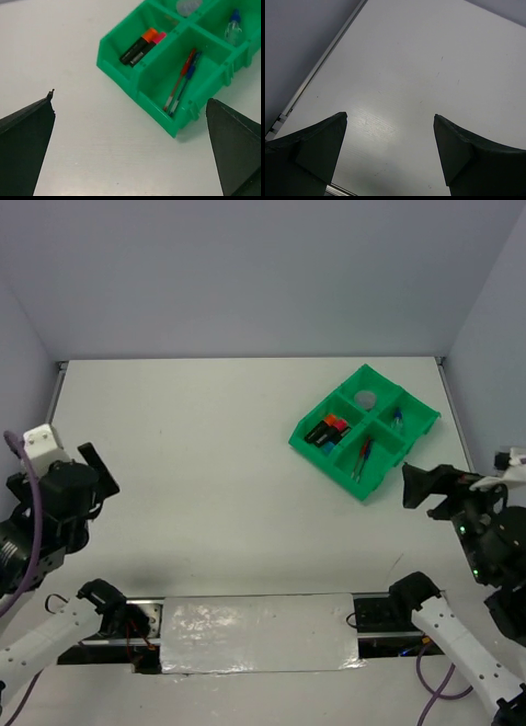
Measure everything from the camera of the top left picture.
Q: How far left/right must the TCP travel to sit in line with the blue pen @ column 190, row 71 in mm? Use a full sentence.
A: The side offset from the fingertips to the blue pen @ column 190, row 71 works out to 104 millimeters to the right.
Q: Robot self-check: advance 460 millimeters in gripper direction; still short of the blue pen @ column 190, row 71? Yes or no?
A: no
